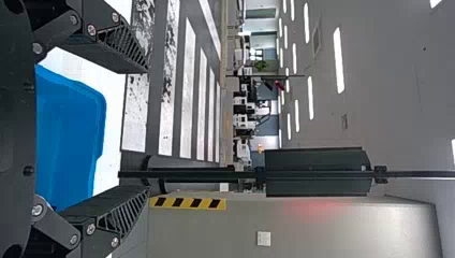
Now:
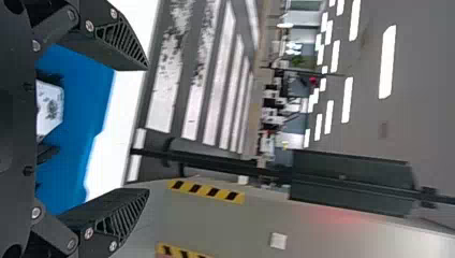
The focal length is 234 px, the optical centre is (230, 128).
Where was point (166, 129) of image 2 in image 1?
[142, 148]
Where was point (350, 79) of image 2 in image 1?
[310, 78]
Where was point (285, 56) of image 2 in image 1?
[249, 63]
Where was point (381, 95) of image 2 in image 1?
[339, 90]
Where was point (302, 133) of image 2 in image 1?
[275, 134]
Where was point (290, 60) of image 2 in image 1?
[253, 66]
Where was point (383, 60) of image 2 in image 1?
[335, 59]
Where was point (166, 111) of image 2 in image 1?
[140, 131]
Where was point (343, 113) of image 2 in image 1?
[310, 110]
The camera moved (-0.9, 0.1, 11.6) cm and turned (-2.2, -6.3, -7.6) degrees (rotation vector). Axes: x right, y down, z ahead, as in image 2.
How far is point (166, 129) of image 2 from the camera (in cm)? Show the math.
Same point in image 1: (142, 148)
Lens distortion: small
With the camera's turn undone = (142, 148) rotated by (2.2, 6.3, 7.6) degrees = (169, 129)
Parallax in x = 169 − 166 = 3 px, too small to triangulate
Depth ≈ 222.7 cm
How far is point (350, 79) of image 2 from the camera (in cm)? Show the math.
Same point in image 1: (310, 78)
Lens distortion: small
With the camera's turn undone = (310, 78) rotated by (2.2, 6.3, 7.6) degrees = (348, 79)
Parallax in x = 348 − 350 = -2 px, too small to triangulate
Depth ≈ 545.8 cm
